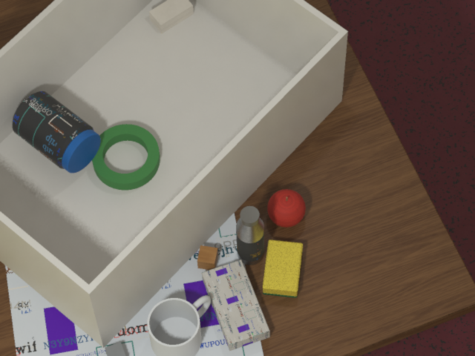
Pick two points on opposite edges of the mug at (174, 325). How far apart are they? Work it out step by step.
Actual size ≈ 8.5 cm
Opposite edges: (148, 325), (200, 325)
Size in the image = 200 - 148 = 52 px
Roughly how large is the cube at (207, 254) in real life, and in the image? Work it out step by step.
Actual size ≈ 3.5 cm
Opposite edges: (205, 268), (209, 247)
Size in the image = sqrt((209 - 205)^2 + (268 - 247)^2) = 21 px
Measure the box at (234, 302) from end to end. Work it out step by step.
Actual size ≈ 13.5 cm
Opposite edges: (221, 266), (250, 343)
Size in the image = sqrt((250 - 221)^2 + (343 - 266)^2) = 82 px
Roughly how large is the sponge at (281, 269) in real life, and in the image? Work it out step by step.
Actual size ≈ 8.9 cm
Opposite edges: (279, 295), (285, 242)
Size in the image = sqrt((285 - 279)^2 + (295 - 242)^2) = 53 px
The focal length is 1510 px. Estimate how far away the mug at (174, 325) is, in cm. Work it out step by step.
Depth = focal length * actual size / size in the image = 1510 * 8.5 / 52 = 246.8 cm
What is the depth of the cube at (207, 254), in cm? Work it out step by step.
Depth = focal length * actual size / size in the image = 1510 * 3.5 / 21 = 251.7 cm
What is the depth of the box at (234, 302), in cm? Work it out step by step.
Depth = focal length * actual size / size in the image = 1510 * 13.5 / 82 = 248.6 cm
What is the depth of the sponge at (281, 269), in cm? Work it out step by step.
Depth = focal length * actual size / size in the image = 1510 * 8.9 / 53 = 253.6 cm
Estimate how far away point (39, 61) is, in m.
2.51
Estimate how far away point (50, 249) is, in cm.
247.9
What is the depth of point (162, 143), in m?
2.57
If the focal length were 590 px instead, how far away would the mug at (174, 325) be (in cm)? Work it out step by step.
Depth = focal length * actual size / size in the image = 590 * 8.5 / 52 = 96.4 cm
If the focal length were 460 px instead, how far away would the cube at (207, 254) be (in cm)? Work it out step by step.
Depth = focal length * actual size / size in the image = 460 * 3.5 / 21 = 76.7 cm
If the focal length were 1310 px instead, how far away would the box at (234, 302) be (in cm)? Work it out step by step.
Depth = focal length * actual size / size in the image = 1310 * 13.5 / 82 = 215.7 cm
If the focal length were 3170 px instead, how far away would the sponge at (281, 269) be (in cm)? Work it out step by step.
Depth = focal length * actual size / size in the image = 3170 * 8.9 / 53 = 532.3 cm
